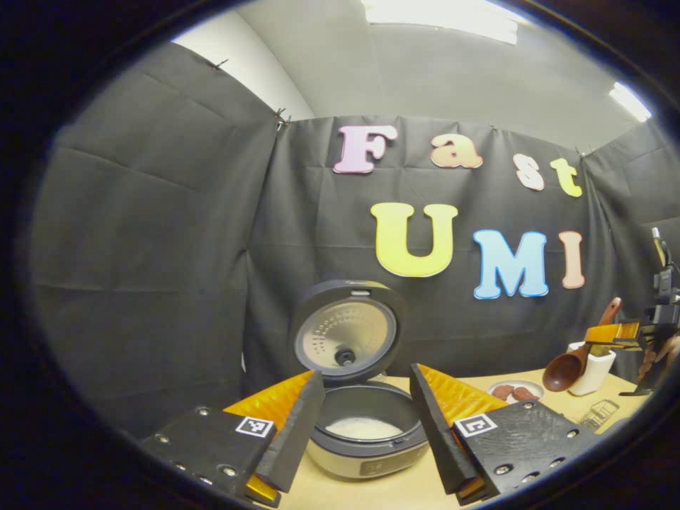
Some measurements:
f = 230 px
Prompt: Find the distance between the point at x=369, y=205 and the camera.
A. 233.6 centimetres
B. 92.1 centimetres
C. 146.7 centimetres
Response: B

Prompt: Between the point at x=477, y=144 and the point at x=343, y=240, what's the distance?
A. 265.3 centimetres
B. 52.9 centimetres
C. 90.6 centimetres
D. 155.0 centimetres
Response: C

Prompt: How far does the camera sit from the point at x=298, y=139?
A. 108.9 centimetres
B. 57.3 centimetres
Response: A

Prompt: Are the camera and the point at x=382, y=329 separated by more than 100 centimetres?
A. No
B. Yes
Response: A

